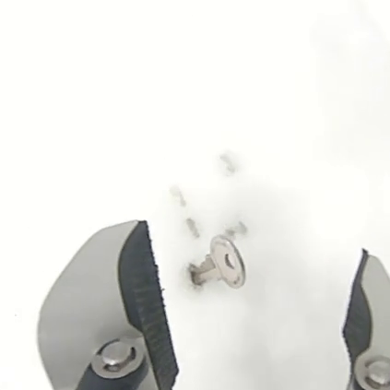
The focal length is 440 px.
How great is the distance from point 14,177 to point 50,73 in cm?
4.7

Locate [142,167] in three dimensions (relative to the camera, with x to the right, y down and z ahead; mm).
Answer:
(-21, -11, 188)

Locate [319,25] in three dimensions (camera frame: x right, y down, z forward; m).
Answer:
(0.049, -0.067, 0.181)

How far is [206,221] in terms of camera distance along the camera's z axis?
176mm

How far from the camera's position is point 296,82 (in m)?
0.178

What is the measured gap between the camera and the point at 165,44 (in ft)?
0.645

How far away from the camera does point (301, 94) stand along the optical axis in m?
0.177

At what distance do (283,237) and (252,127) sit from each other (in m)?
0.045

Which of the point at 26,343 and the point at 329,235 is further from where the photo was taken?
the point at 26,343

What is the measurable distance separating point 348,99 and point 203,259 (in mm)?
84

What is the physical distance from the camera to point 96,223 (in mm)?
189

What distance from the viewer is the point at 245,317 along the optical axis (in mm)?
165

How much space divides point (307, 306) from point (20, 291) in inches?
4.71

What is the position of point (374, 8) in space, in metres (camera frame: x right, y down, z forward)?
(0.070, -0.074, 0.176)

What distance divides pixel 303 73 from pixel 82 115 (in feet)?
0.305

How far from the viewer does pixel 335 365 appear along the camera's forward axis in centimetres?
15.3

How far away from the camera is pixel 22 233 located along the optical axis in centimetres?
19.7

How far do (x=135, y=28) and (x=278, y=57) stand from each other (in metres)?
0.063

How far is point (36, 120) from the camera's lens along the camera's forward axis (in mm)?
206
